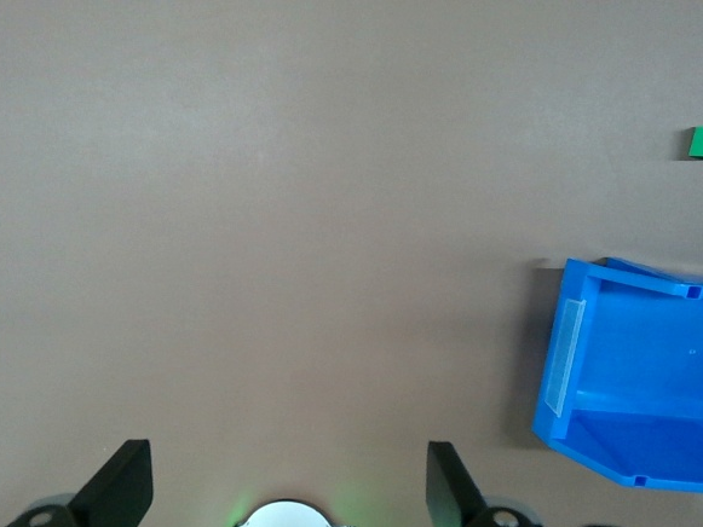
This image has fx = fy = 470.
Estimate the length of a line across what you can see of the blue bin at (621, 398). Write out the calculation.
Actual size ≈ 27.2 cm
Edge pixels: (618, 259), (618, 482)
Size in the image = 482 - 259 = 223 px
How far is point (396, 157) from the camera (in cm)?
59.6
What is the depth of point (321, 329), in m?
0.658
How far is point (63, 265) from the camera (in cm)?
66.0
